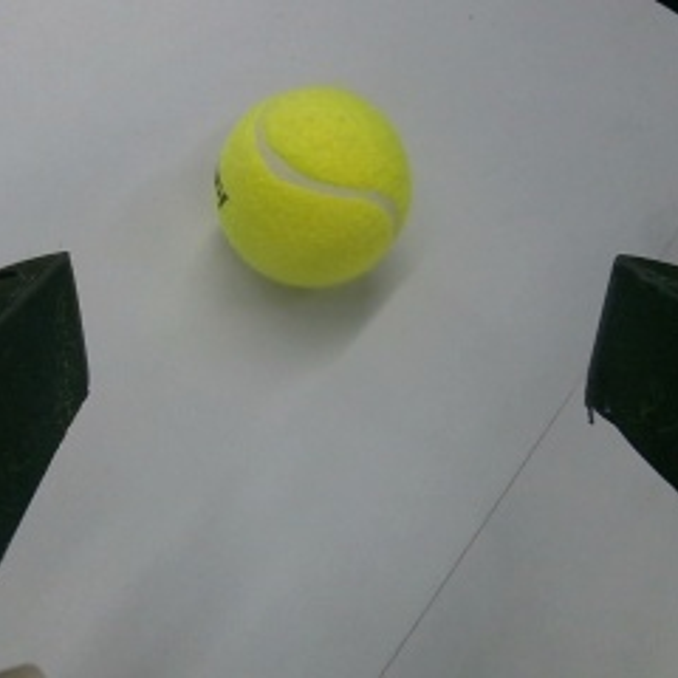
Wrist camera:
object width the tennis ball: 6.2 centimeters.
